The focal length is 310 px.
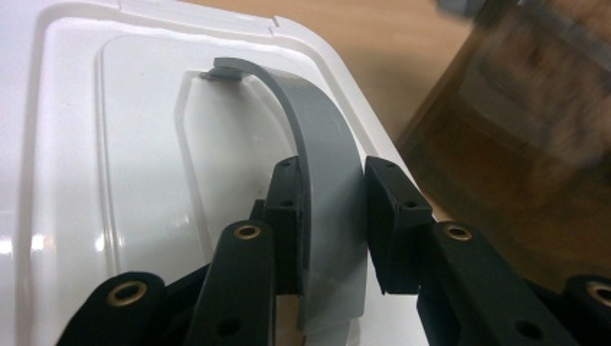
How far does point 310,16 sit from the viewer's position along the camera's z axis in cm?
30.9

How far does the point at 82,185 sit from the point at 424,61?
321mm

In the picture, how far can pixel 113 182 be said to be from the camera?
0.426ft

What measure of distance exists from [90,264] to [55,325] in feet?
0.062

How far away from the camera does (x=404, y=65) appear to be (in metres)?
0.312

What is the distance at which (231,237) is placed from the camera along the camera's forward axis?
0.071 metres

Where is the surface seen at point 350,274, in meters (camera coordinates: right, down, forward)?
(0.013, 0.030, 0.092)

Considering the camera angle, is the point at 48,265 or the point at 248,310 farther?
the point at 48,265

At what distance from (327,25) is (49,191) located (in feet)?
0.901

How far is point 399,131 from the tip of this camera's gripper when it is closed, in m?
0.166

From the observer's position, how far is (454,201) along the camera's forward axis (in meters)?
0.237

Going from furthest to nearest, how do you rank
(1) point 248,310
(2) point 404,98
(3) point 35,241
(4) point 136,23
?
(2) point 404,98 → (4) point 136,23 → (3) point 35,241 → (1) point 248,310

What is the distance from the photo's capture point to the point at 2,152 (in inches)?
4.55

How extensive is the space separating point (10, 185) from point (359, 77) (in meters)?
0.245

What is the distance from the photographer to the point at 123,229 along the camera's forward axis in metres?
0.116

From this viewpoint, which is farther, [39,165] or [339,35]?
[339,35]

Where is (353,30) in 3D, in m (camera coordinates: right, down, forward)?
(0.049, -0.146, 0.320)

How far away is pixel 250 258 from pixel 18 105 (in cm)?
14.0

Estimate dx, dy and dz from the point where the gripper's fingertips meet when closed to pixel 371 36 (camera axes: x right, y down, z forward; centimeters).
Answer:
(5.8, -14.9, 21.0)

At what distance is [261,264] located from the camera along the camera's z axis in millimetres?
62

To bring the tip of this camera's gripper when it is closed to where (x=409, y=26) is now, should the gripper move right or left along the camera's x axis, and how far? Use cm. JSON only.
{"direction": "right", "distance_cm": 11.2}

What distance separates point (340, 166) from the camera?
98 millimetres

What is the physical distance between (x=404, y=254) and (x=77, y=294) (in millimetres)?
100

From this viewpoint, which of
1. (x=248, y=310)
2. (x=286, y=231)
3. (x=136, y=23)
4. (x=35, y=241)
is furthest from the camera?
(x=136, y=23)

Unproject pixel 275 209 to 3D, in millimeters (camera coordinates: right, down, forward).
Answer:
(-8, 9, 80)

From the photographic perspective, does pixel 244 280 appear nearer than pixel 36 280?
Yes

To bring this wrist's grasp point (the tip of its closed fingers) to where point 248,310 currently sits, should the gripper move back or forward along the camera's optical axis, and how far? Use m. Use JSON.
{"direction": "back", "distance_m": 0.062}
